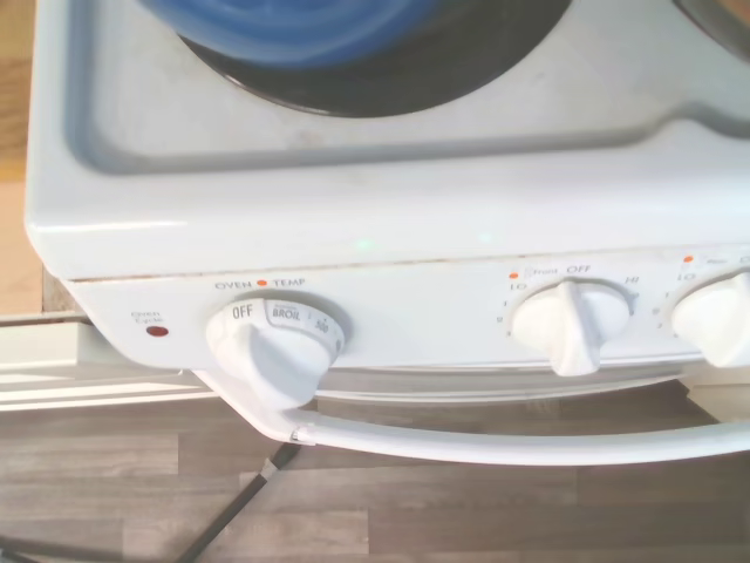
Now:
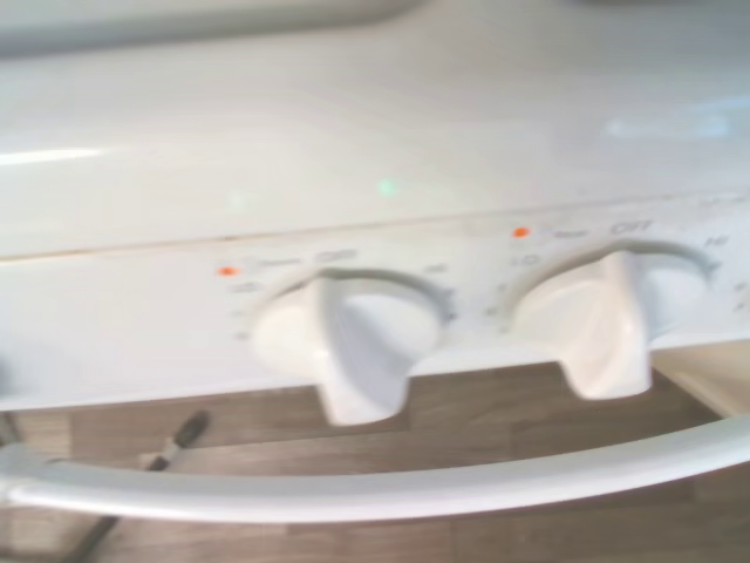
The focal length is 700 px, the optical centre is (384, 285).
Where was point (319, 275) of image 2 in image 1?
[565, 279]
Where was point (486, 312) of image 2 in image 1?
[653, 311]
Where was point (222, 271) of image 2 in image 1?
[511, 275]
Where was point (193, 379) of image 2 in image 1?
[456, 349]
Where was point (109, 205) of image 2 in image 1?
[476, 236]
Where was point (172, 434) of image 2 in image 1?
[270, 457]
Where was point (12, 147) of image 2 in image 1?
[442, 205]
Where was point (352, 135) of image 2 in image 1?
[612, 202]
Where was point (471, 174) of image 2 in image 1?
[670, 224]
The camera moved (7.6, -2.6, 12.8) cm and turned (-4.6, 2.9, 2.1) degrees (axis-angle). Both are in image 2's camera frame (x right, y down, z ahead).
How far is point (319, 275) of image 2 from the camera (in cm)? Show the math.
Match in image 1: (565, 279)
Lens distortion: small
Without the rotation = (565, 279) rotated by (4.6, -2.9, -2.1) degrees = (527, 217)
Disparity in x = 527 - 319 = 208 px
Pixels from centre = 527 - 384 = 143 px
Depth = (focal length · move right - pixels from centre · move ahead) / disparity = (700 · 7.6 - 143 · 12.8) / 208 = (5320 - 1830.4) / 208 = 3489.6 / 208 = 16.8 cm
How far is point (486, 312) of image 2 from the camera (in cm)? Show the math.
Match in image 1: (653, 311)
Lens distortion: small
Without the rotation = (653, 311) rotated by (4.6, -2.9, -2.1) degrees = (613, 246)
Disparity in x = 613 - 486 = 127 px
Pixels from centre = 613 - 384 = 229 px
Depth = (focal length · move right - pixels from centre · move ahead) / disparity = (700 · 7.6 - 229 · 12.8) / 127 = (5320 - 2931.2) / 127 = 2388.8 / 127 = 18.8 cm
